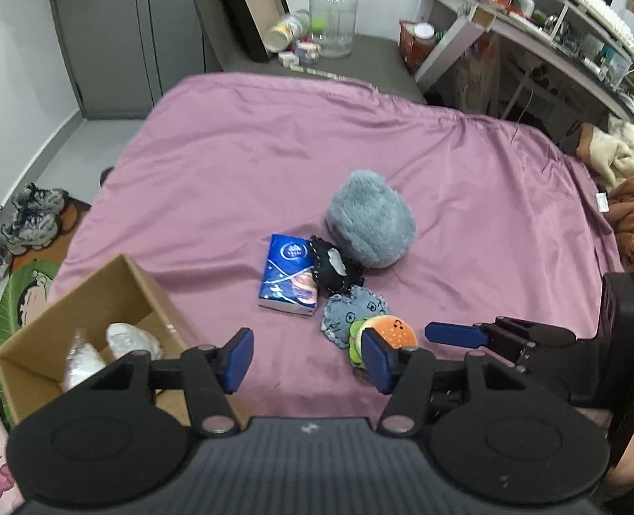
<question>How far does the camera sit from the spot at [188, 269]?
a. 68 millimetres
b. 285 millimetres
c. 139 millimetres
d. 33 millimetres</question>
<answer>b</answer>
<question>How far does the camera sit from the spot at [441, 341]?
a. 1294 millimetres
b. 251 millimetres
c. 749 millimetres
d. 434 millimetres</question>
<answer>b</answer>
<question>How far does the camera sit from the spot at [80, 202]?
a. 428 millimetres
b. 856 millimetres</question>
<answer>b</answer>
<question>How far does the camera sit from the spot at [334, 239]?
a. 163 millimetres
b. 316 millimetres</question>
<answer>b</answer>
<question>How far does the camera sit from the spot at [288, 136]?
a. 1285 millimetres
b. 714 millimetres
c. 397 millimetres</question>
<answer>c</answer>
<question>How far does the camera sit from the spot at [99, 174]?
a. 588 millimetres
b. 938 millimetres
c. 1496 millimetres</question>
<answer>b</answer>
